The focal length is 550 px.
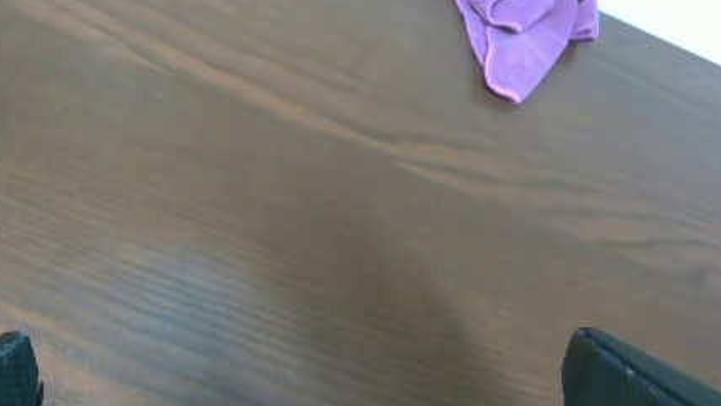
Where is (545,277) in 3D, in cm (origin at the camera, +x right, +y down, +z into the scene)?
(10.4, 4.2, 32.7)

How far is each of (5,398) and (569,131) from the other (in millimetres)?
418

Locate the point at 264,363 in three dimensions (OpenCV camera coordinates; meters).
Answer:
(-0.040, 0.066, 0.226)

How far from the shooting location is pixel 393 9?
43.6cm

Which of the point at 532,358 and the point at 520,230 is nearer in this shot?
the point at 532,358

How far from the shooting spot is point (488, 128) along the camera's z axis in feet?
1.285

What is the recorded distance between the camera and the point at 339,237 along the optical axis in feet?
0.920

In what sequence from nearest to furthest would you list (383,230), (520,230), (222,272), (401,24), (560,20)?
(222,272) → (383,230) → (520,230) → (401,24) → (560,20)

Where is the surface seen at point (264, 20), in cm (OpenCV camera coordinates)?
(-6.6, -12.4, 35.9)

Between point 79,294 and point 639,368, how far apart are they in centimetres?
19.6

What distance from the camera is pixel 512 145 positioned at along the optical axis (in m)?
0.390

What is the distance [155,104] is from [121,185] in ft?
0.188

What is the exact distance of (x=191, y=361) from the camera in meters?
0.213

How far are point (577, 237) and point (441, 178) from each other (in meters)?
0.095

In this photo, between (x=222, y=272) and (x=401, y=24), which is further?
(x=401, y=24)

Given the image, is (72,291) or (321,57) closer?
(72,291)

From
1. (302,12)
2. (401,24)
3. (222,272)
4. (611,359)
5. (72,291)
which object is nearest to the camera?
(611,359)

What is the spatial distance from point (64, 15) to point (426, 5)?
29.0cm

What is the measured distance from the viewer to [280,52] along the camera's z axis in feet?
1.136

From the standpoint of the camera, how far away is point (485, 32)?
45.4 centimetres

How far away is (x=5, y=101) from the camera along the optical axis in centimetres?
24.1

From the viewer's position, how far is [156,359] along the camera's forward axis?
0.208 metres

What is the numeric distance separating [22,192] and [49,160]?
0.021m
